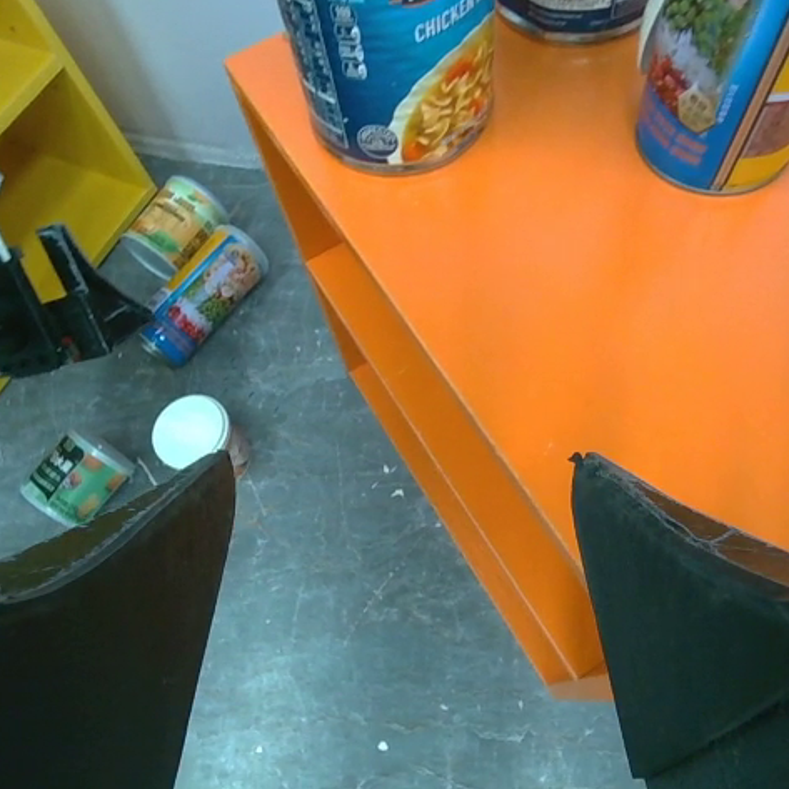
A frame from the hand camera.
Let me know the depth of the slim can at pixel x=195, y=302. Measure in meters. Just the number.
0.622
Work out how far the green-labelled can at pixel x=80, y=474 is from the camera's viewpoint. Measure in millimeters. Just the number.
557
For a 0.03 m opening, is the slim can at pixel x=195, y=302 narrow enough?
no
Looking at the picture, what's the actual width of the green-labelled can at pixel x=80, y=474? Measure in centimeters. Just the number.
7.4
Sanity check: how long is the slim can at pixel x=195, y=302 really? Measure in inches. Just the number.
5.7
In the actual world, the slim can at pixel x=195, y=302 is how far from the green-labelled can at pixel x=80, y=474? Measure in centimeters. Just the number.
18.7
